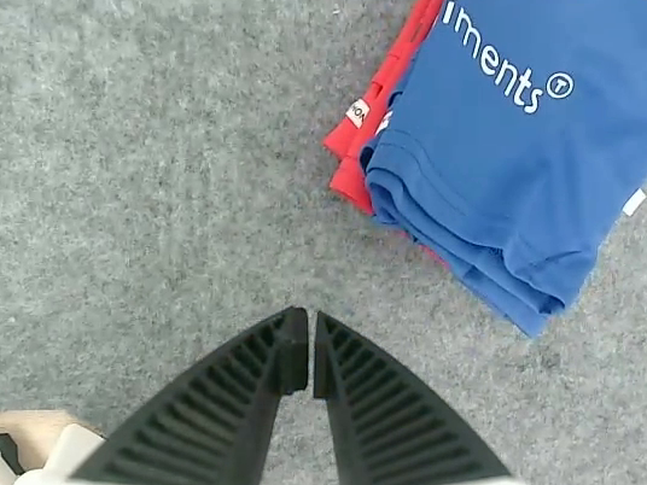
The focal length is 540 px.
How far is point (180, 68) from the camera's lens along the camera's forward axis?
254 millimetres

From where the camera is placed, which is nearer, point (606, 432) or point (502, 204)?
point (502, 204)

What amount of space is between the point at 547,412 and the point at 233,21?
27.6 centimetres

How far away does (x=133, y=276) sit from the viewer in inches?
10.16

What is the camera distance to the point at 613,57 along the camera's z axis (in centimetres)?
26.2

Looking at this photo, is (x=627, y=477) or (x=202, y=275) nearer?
(x=202, y=275)

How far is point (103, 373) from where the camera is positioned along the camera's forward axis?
0.26 metres

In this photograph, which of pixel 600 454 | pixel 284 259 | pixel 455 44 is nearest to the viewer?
pixel 455 44

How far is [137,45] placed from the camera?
9.79 inches

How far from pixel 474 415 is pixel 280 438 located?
0.11 meters

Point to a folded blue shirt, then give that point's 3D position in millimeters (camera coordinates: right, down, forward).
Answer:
(526, 115), at (99, -62, 261)

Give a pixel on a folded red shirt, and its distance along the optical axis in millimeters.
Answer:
[369, 127], 247 millimeters

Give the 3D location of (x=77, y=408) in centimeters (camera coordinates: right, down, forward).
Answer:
(-11.3, 7.6, 25.7)

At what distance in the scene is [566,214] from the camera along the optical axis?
0.26 meters

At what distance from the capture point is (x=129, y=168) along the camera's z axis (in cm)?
25.4

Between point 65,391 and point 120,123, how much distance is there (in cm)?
12.5

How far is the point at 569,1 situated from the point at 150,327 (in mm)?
251

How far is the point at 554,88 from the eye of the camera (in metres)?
0.26

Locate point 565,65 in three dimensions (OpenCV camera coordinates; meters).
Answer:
(0.118, -0.086, 0.261)
